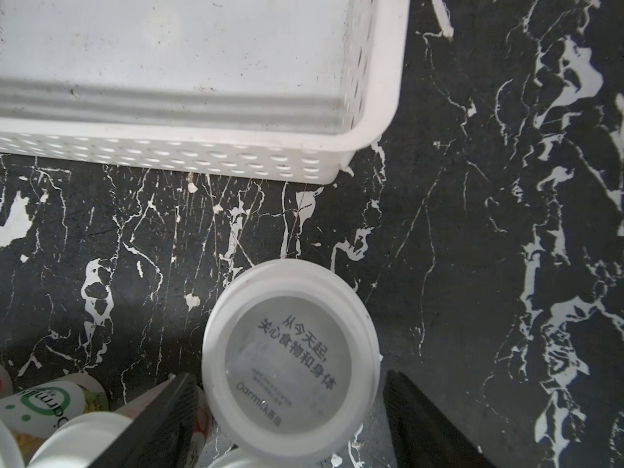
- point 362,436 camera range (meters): 0.170
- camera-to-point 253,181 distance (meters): 0.179
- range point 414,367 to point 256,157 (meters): 0.154
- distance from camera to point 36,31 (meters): 0.182
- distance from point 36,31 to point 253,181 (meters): 0.198
